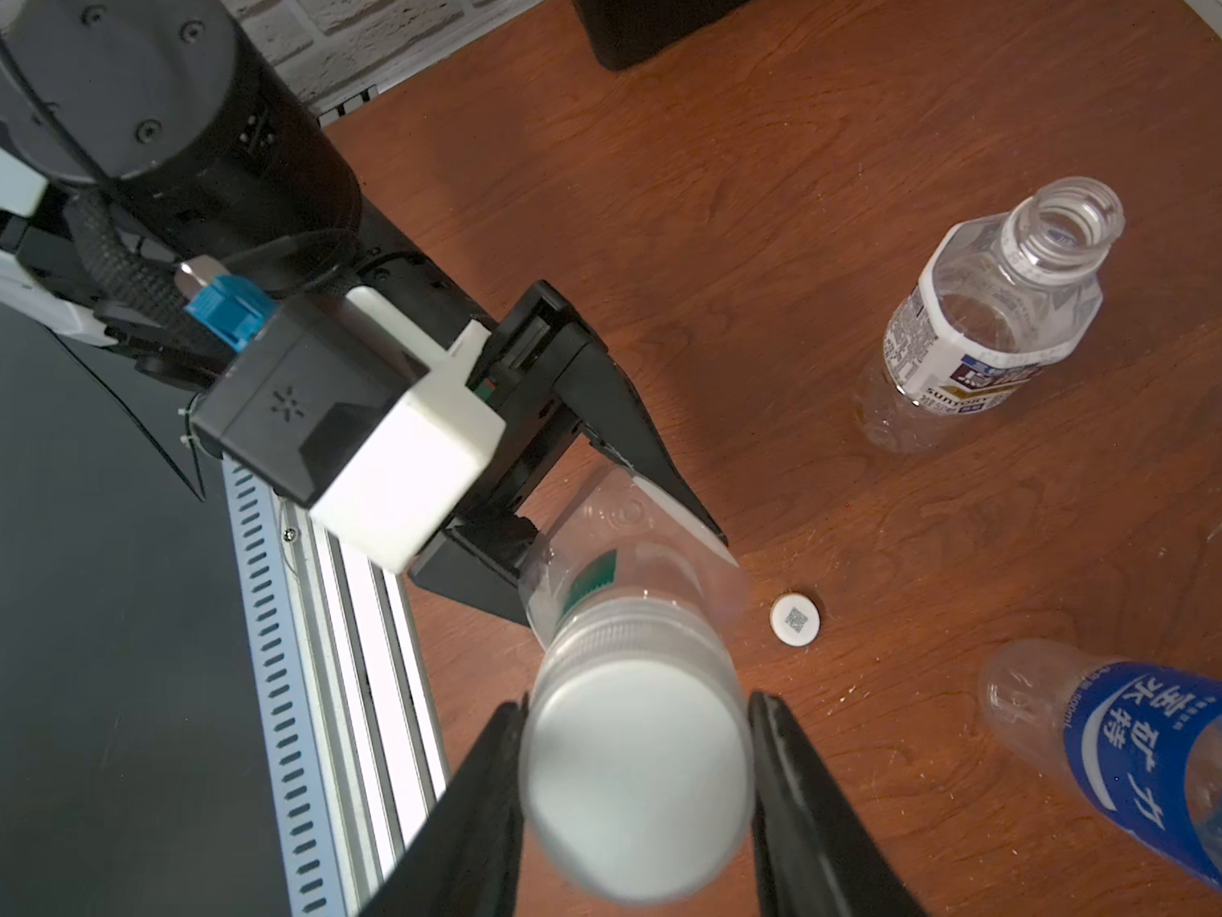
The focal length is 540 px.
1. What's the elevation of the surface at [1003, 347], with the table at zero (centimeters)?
about 16.9 centimetres
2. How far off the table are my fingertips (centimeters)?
about 28.2 centimetres
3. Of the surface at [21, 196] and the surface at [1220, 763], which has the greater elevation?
the surface at [21, 196]
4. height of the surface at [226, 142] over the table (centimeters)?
about 28.7 centimetres
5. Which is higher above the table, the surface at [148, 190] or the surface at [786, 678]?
the surface at [148, 190]
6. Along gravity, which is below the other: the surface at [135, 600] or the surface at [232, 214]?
the surface at [135, 600]
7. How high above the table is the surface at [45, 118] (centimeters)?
about 30.3 centimetres
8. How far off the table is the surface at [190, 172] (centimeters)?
about 28.8 centimetres
